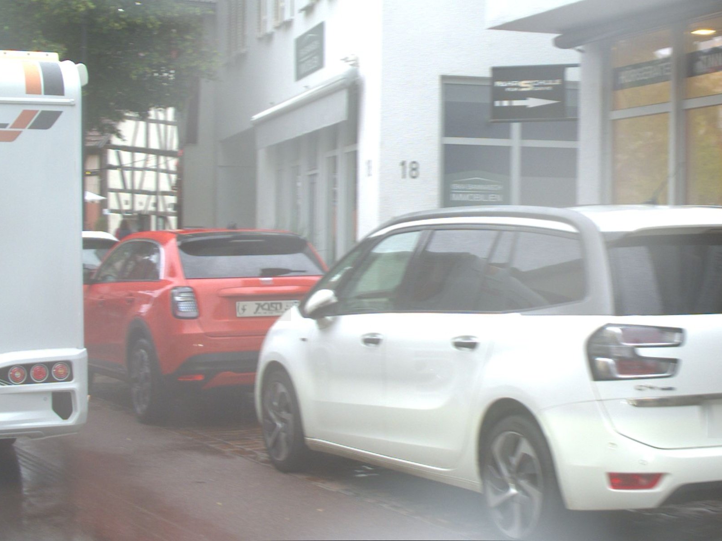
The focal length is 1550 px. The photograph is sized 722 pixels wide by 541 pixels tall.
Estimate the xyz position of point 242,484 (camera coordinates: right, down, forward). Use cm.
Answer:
(-73, 130, 949)

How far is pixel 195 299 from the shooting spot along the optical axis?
1196cm

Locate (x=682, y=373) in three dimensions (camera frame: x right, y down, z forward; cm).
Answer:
(141, 45, 678)

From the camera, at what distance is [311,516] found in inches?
329

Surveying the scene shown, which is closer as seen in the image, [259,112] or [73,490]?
[73,490]

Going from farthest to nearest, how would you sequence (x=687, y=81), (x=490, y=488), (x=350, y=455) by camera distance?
(x=687, y=81) → (x=350, y=455) → (x=490, y=488)

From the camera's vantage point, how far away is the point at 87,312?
9.33 metres

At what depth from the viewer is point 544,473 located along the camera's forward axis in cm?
708

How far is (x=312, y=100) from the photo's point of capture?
20310 mm

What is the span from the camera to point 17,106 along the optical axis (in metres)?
9.11

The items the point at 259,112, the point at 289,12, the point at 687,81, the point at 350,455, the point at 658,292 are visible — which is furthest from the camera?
the point at 259,112

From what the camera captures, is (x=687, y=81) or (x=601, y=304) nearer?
(x=601, y=304)

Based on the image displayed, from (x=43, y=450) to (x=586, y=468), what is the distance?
3.65m

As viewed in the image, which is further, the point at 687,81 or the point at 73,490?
the point at 687,81

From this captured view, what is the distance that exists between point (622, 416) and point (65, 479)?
12.7 feet

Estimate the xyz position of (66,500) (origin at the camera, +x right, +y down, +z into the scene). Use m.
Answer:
(-1.73, 1.34, 9.10)

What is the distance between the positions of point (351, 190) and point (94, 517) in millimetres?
10654

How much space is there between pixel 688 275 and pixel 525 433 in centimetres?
109

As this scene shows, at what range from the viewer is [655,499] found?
662 cm

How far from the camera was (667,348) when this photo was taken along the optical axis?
22.0 feet

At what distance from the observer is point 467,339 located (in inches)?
304

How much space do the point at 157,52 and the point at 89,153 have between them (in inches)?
535

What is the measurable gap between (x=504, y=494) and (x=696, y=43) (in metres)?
6.23
